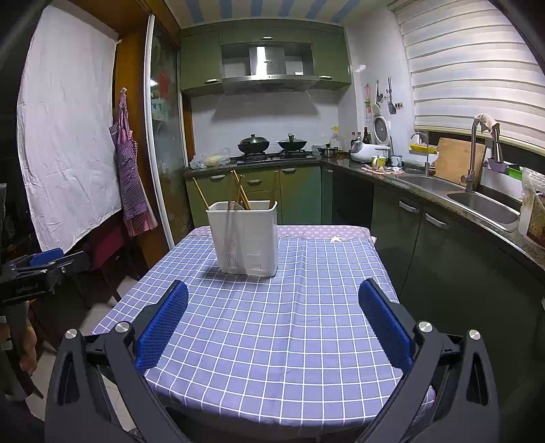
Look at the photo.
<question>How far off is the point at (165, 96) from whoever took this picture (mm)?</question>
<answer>1339 mm</answer>
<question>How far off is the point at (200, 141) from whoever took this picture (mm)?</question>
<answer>2145 mm</answer>
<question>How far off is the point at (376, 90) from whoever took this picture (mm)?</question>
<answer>1493 mm</answer>
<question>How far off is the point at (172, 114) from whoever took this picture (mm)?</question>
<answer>1522 mm</answer>
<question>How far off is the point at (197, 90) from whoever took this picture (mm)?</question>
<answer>1723 mm</answer>
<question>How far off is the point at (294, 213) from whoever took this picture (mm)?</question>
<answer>2059 mm</answer>
